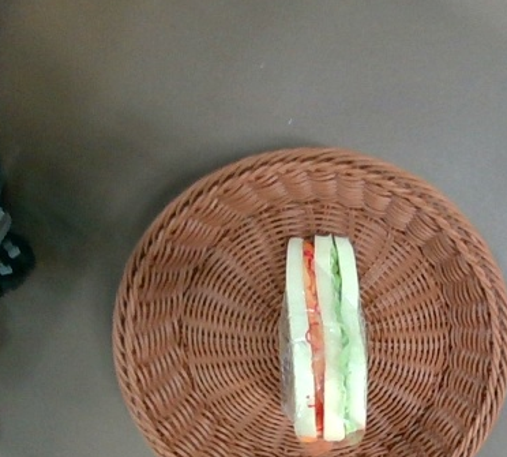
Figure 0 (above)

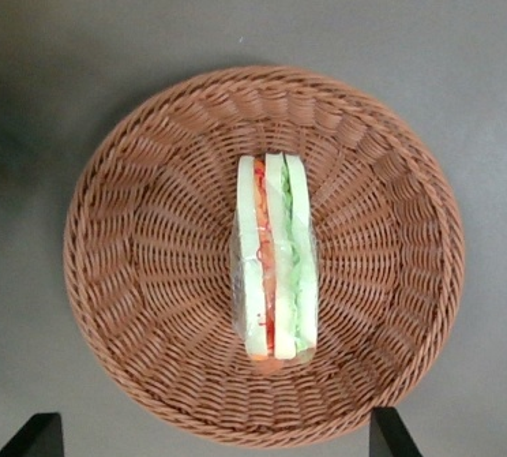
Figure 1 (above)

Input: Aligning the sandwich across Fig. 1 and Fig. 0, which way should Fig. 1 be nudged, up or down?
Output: Down.
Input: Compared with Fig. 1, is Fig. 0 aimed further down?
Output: No.
